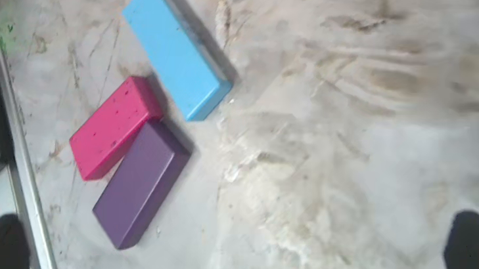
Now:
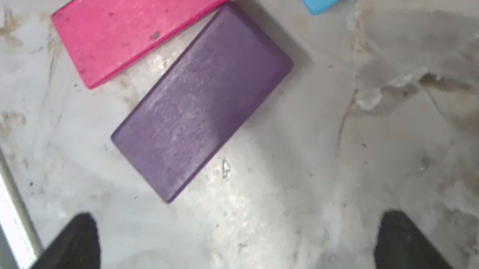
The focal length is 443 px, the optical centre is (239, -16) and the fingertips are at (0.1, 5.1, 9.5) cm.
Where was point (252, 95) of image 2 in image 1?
[161, 176]
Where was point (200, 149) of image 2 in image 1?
[136, 213]
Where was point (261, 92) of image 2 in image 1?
[169, 174]
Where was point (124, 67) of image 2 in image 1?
[100, 165]
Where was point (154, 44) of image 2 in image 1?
[113, 149]
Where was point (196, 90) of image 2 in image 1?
[133, 175]
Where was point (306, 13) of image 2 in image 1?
[189, 122]
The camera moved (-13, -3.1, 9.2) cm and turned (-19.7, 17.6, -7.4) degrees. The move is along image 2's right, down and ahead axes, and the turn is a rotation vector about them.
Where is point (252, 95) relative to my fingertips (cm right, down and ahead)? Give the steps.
Match in image 1: (161, 176)
Lens distortion: small
With the camera's turn undone = (161, 176) rotated by (19.7, -17.6, 7.4) degrees = (4, 3)
Shift in x = 4 - 252 = -248 px
Pixels from centre = 4 - 239 = -235 px
Depth = (focal length * move right - pixels from centre * move ahead) / shift = (443 * (-13) - (-235) * 9.2) / (-248) = (-5759 - (-2162)) / (-248) = -3597 / (-248) = 14.5 cm
Right of the camera ≈ 0.4 cm
Down from the camera ≈ 3.4 cm
From the fingertips = (right, down, depth) - fingertips = (0.4, 3.4, 14.5) - (0.1, 5.1, 9.5) = (0.3, -1.7, 5.0) cm
If I closed now, would that point be between the fingertips? no
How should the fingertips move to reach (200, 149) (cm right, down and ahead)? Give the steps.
Match in image 1: (136, 213)
Lens distortion: small
With the camera's turn undone = (136, 213) rotated by (19.7, -17.6, 7.4) degrees = (-25, 36)
Shift in x = -25 - 200 = -225 px
Pixels from centre = -25 - 239 = -264 px
Depth = (focal length * move right - pixels from centre * move ahead) / shift = (443 * (-13) - (-264) * 9.2) / (-225) = (-5759 - (-2428.8)) / (-225) = -3330.2 / (-225) = 14.8 cm
Right of the camera ≈ -1.3 cm
Down from the camera ≈ 5.1 cm
From the fingertips = (right, down, depth) - fingertips = (-1.3, 5.1, 14.8) - (0.1, 5.1, 9.5) = (-1.4, 0.0, 5.3) cm
If I closed now, would that point be between the fingertips? no
